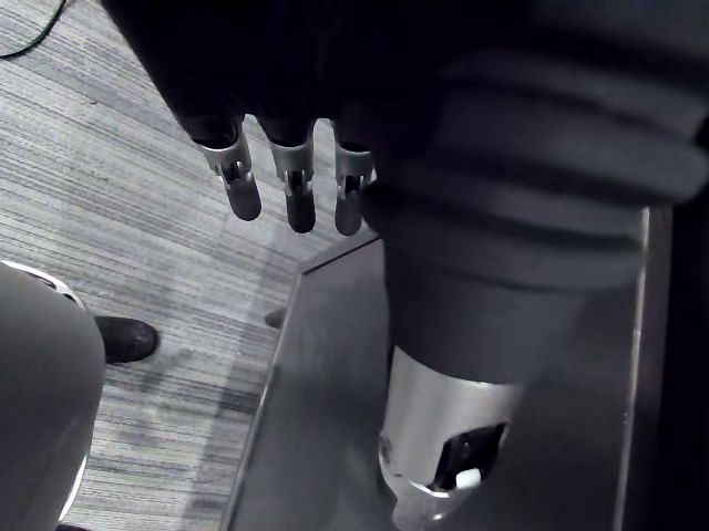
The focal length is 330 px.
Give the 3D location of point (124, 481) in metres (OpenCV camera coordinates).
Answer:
(-0.371, 0.319, 0.518)

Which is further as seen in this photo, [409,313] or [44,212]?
[44,212]

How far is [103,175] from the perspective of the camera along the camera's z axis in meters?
0.543

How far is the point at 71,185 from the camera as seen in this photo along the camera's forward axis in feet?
1.720

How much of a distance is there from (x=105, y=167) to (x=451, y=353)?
2.223ft

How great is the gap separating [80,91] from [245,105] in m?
0.687

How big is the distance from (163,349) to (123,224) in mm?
215

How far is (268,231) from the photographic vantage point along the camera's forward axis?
2.131 ft

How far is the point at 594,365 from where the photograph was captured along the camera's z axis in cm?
9.3

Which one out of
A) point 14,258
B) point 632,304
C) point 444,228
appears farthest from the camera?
point 14,258

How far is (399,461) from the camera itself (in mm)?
98

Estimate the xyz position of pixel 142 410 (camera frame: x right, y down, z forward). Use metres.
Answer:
(-0.354, 0.216, 0.537)

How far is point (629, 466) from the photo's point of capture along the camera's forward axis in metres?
0.079

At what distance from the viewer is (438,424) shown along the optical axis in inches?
3.16

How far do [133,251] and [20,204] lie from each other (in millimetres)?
160

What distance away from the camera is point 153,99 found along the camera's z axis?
1.913 ft

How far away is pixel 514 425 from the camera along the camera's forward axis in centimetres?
10.9

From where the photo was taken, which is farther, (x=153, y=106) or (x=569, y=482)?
(x=153, y=106)

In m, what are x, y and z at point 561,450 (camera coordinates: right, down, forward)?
(0.055, 0.049, 0.094)

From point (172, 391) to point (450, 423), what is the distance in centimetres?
60.6

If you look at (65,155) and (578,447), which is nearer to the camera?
(578,447)

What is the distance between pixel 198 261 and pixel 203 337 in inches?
5.27

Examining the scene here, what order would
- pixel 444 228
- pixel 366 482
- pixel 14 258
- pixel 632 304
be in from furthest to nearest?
pixel 14 258
pixel 366 482
pixel 632 304
pixel 444 228
